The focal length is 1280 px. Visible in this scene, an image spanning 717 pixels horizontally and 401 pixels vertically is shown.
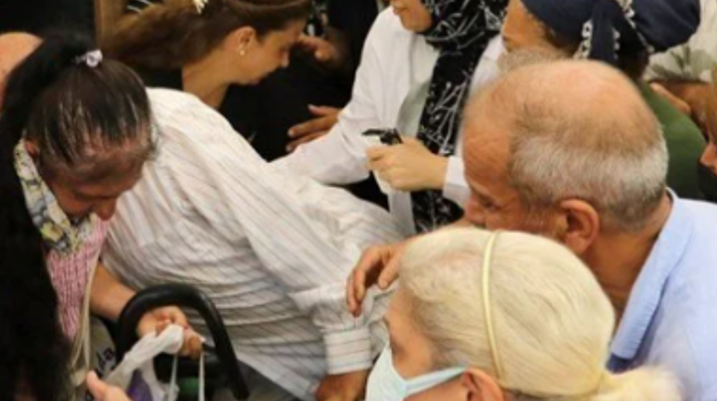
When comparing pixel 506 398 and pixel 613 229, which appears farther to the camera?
pixel 613 229

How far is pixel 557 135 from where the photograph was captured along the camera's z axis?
1.99 metres

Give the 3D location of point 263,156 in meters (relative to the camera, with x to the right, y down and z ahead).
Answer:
(-0.29, -0.14, 3.92)

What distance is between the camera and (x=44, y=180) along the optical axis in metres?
2.30

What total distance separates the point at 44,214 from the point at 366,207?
1.28 m

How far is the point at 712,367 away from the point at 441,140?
64.9 inches

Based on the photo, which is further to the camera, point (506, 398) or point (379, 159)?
point (379, 159)

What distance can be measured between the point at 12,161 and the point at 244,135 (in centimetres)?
153

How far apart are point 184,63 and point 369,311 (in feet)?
3.03

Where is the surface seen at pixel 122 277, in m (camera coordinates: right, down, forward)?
(-0.53, 0.17, 2.86)

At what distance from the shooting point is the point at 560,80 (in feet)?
6.74

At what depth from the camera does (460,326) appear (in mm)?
1543

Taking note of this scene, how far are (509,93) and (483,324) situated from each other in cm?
63

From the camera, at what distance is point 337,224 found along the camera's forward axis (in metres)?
3.05

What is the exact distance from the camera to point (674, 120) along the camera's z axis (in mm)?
2970

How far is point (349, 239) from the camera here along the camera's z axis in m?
3.15

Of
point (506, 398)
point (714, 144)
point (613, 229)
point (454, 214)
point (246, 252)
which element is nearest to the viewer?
point (506, 398)

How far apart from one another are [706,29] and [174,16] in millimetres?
1427

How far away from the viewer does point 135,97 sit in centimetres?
233

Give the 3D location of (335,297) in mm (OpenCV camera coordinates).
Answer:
(-52, 217, 2869)

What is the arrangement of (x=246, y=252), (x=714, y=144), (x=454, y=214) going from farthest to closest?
(x=454, y=214) → (x=246, y=252) → (x=714, y=144)

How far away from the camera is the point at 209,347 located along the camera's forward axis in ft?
9.37

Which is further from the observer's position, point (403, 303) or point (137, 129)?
point (137, 129)
